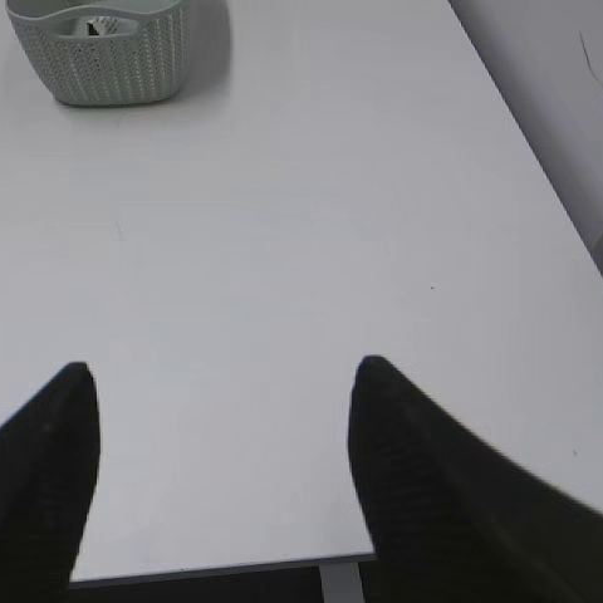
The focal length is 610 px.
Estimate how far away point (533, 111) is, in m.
0.522
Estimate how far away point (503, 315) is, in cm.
38.9
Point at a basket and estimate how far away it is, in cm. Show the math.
Location: (99, 53)
Edge pixels: (25, 53), (189, 53)
Apparent span = 189 - 25 = 164 px
True span: about 13.0 cm
Depth = focal length * true span / apparent span = 610 * 13.0 / 164 = 48.4 cm
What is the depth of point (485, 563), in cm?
6.5
